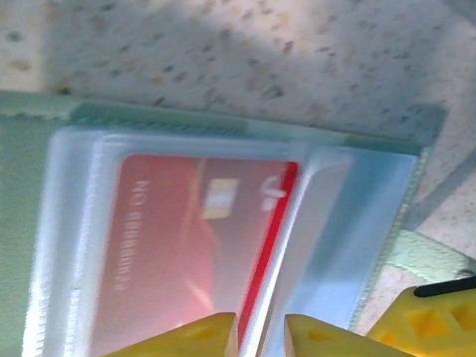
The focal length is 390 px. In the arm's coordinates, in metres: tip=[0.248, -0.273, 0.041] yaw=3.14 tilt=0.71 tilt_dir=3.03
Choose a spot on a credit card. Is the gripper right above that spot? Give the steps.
Credit card: pixel (186, 253)
Going straight down, the gripper lands at: (199, 275)
Offset right in the picture ≈ -0.003 m
Offset up in the picture ≈ 0.009 m
Picture right, in the arm's axes = (cos(yaw), sin(yaw)) = (cos(3.14), sin(3.14)) = (-1.000, 0.002)
Picture up, in the arm's axes = (-sin(yaw), cos(yaw)) = (-0.002, -1.000)
Move = offset right · picture right + offset up · picture up = -0.003 · (-1.000, 0.002) + 0.009 · (-0.002, -1.000) = (0.003, -0.009) m
Target = tip + move = (0.248, -0.273) + (0.003, -0.009) = (0.251, -0.282) m
Distance to move = √(0.003² + (-0.009)²) = 0.009 m
Lined up (within 0.02 m)? 0.009 < 0.02, so yes
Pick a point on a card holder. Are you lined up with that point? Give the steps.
Card holder: pixel (1, 253)
Going straight down, the gripper lands at: (199, 275)
Offset right in the picture ≈ -0.041 m
Offset up in the picture ≈ 0.027 m
Picture right, in the arm's axes = (cos(yaw), sin(yaw)) = (cos(3.14), sin(3.14)) = (-1.000, 0.002)
Picture up, in the arm's axes = (-sin(yaw), cos(yaw)) = (-0.002, -1.000)
Move = offset right · picture right + offset up · picture up = -0.041 · (-1.000, 0.002) + 0.027 · (-0.002, -1.000) = (0.041, -0.027) m
Target = tip + move = (0.248, -0.273) + (0.041, -0.027) = (0.289, -0.300) m
Distance to move = √(0.041² + (-0.027)²) = 0.049 m
Lined up (within 0.02 m)? 0.049 ≥ 0.02, so no
